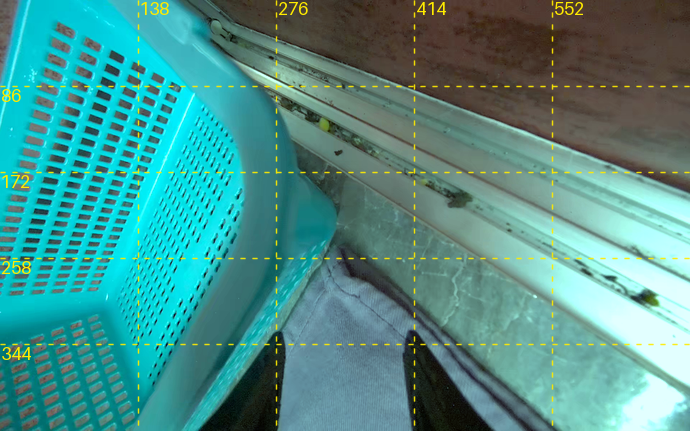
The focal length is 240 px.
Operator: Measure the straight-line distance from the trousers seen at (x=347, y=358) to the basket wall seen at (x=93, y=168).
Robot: 10.6 inches.
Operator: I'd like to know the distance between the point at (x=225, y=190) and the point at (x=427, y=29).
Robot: 7.2 inches.
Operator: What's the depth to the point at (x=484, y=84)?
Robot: 5.2 inches.
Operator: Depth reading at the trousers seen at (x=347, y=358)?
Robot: 6.1 inches.
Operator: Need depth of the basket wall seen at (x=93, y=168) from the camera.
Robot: 8.7 inches.
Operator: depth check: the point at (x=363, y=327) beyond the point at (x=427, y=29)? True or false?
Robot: True.
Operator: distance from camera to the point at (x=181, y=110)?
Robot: 9.3 inches.
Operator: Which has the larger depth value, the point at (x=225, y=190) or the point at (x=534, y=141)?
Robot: The point at (x=225, y=190).
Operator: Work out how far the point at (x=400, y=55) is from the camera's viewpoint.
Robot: 5.9 inches.
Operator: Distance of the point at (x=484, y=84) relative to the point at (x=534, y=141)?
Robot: 2.2 inches.
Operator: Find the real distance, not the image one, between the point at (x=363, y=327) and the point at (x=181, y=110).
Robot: 9.7 inches.
